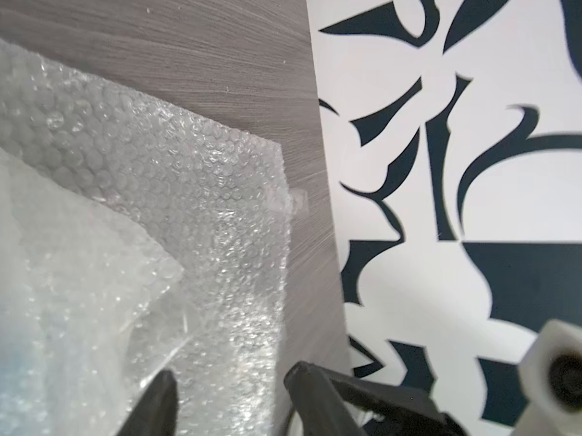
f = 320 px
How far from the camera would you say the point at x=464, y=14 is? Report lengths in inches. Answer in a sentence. The camera sees the point at x=464, y=14 at a depth of 18.2 inches.
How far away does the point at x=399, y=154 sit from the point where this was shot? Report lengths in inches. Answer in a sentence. The depth of the point at x=399, y=154 is 21.0 inches.
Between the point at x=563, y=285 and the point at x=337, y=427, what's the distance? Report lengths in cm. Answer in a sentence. Measured point to point, the point at x=563, y=285 and the point at x=337, y=427 are 52.9 centimeters apart.
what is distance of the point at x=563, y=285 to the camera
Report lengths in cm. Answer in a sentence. In this image, the depth of the point at x=563, y=285 is roughly 48.6 centimeters.
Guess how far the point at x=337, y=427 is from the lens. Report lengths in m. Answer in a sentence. The point at x=337, y=427 has a depth from the camera of 0.075 meters.
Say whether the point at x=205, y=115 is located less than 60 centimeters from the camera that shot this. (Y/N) Y.
